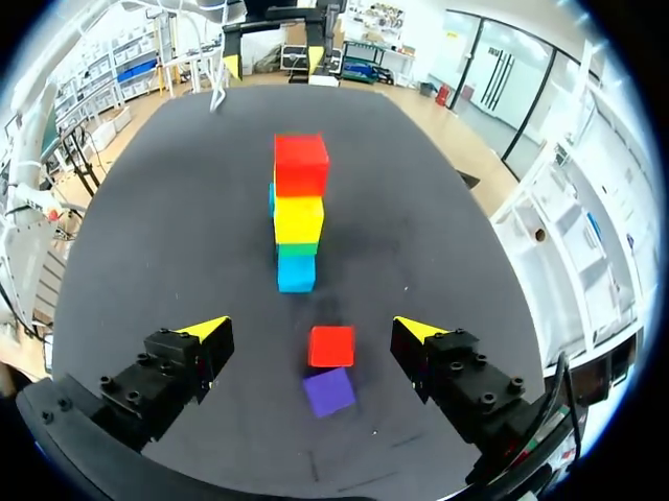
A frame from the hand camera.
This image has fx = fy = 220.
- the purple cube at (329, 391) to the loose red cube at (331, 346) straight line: 3 cm
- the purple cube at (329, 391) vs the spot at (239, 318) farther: The spot at (239, 318)
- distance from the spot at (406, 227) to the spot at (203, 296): 24 cm
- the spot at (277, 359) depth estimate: 16 cm
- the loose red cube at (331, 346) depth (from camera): 15 cm
